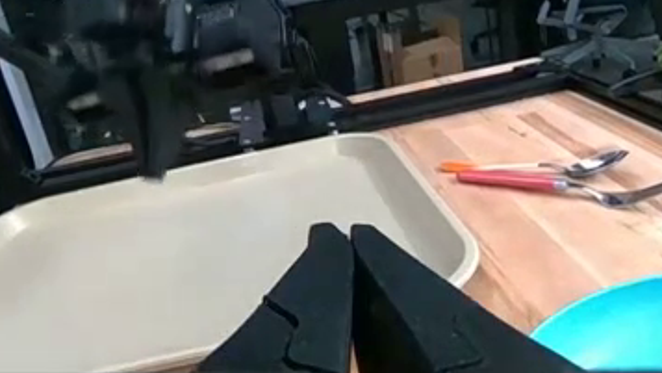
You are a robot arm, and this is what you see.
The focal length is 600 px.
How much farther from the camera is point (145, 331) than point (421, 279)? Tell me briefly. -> It's 35.6 cm deeper.
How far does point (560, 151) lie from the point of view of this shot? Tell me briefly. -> Roughly 61.7 cm.
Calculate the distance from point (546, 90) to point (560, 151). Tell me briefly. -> About 20.6 cm.
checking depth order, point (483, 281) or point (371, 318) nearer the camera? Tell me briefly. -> Point (371, 318) is closest.
